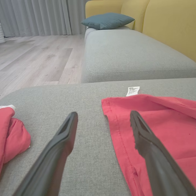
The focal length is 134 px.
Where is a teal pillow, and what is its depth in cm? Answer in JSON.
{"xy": [107, 20], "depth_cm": 146.9}
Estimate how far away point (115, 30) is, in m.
1.34
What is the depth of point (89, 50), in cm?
78.9
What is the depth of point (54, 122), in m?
0.26
